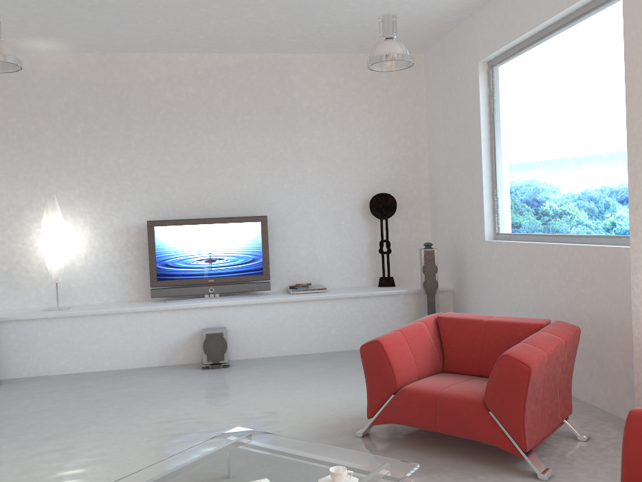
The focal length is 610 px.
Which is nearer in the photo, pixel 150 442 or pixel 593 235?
pixel 150 442

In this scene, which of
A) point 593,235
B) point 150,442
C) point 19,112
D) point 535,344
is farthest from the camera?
point 19,112

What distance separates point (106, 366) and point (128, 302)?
82cm

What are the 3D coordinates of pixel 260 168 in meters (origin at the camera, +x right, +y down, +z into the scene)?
(-0.73, -0.86, 7.27)

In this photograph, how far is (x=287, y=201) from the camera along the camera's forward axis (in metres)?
7.34

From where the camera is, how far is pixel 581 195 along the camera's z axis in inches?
190

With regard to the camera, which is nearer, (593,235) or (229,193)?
(593,235)

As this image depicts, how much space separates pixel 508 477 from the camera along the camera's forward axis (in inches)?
134

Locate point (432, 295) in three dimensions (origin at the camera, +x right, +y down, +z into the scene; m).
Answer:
(1.23, 0.60, 6.73)

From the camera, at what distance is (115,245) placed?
22.9 ft

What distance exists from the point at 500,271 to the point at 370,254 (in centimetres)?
198

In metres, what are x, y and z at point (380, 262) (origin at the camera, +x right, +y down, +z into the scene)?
(0.74, 0.26, 7.58)

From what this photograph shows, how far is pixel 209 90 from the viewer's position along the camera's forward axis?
281 inches

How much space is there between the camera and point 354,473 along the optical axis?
9.30ft

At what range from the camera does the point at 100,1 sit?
535 centimetres

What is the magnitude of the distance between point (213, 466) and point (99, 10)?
4.40m

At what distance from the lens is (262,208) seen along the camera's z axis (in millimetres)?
7289

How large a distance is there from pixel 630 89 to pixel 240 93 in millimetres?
4553

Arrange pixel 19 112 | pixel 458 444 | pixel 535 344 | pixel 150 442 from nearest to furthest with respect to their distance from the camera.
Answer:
pixel 535 344
pixel 458 444
pixel 150 442
pixel 19 112

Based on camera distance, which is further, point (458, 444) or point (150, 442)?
point (150, 442)

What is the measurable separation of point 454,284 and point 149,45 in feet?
14.3

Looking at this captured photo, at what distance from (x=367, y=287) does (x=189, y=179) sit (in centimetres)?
247

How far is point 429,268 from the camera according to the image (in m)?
6.70
